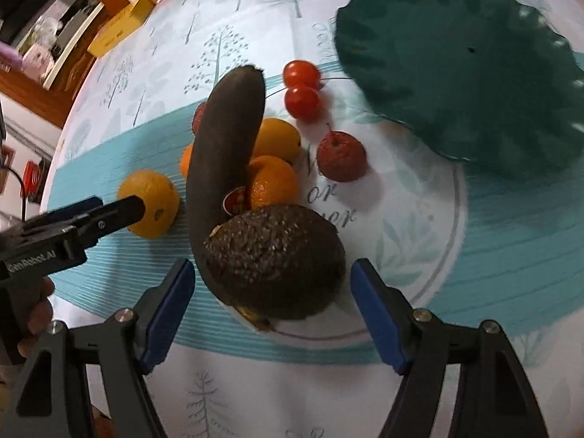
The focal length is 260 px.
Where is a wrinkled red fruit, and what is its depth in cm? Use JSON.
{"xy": [341, 155], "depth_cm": 14.8}
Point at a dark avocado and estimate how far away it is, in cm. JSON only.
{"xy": [277, 260], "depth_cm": 10.5}
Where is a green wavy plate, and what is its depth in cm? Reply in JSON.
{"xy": [456, 62], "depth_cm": 15.1}
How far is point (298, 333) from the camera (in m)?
0.15
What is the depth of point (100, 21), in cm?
118.2
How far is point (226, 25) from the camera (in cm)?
29.1
